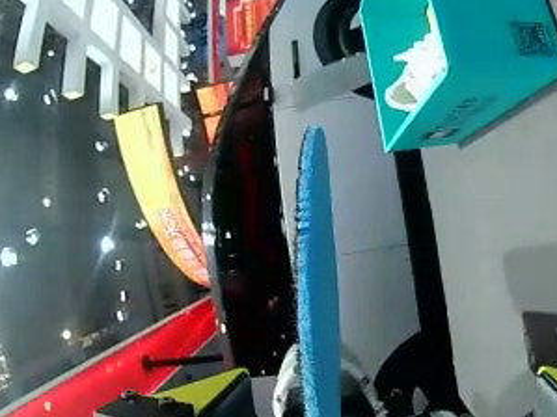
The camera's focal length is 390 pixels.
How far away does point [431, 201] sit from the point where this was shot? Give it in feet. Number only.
3.0
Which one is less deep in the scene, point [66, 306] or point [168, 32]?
point [66, 306]
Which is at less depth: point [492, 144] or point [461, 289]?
point [492, 144]
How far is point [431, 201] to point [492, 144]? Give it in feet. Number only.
1.3
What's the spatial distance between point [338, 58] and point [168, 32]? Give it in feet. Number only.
16.6
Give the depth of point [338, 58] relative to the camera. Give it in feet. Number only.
8.8
